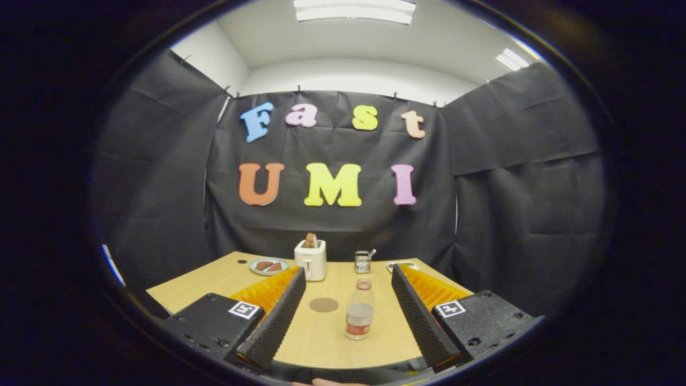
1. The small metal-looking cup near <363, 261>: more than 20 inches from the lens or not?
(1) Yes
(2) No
(1) Yes
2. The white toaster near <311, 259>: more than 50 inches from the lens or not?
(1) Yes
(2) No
(2) No
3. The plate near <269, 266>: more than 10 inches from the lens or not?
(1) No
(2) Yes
(2) Yes
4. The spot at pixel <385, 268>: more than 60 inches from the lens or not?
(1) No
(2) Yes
(1) No
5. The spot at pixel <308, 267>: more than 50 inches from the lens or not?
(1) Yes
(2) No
(2) No
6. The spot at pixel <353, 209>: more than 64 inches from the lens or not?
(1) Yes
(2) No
(2) No
